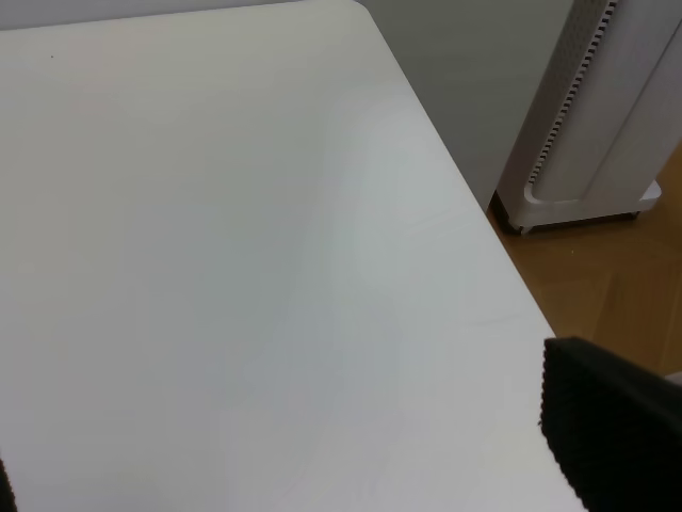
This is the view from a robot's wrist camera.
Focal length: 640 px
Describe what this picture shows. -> A mostly bare white tabletop seen from above, with a pale vented appliance standing on a brown floor beside it and dark gripper parts at the edges.
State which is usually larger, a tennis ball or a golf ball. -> a tennis ball
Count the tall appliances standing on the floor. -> one
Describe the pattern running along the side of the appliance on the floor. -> a row of narrow vent slots
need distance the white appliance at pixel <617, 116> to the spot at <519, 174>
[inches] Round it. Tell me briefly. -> Close to 9 inches.
